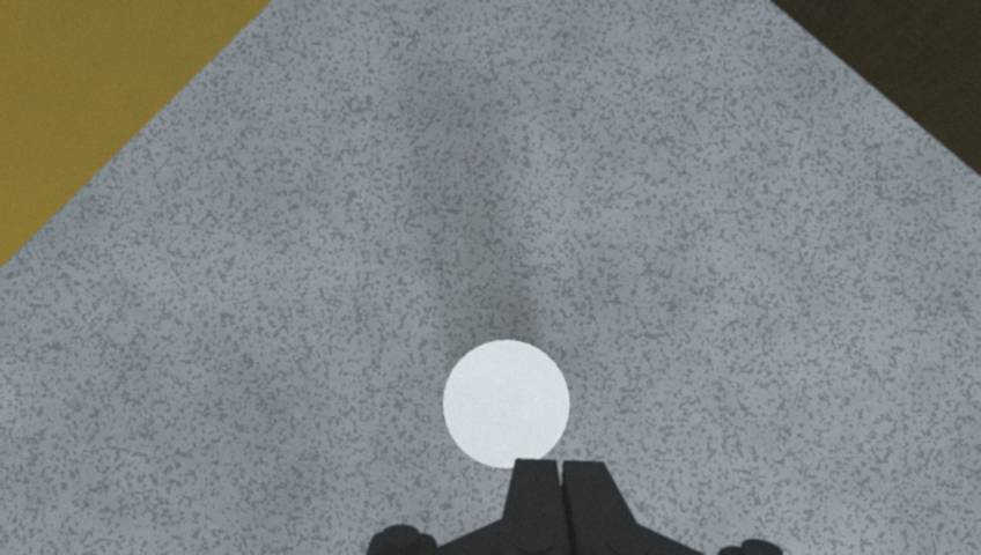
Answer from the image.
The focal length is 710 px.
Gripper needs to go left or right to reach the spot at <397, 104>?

From what I can see, left.

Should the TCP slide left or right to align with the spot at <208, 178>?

Left, as far as I can tell.

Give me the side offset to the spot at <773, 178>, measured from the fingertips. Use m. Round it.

0.10 m to the right to line up with the spot at <773, 178>.

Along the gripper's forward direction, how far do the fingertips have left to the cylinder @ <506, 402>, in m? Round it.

It's 0.09 m.

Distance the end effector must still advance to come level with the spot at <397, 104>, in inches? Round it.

8 in.

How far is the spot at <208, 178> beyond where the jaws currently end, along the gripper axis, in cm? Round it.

About 19 cm.

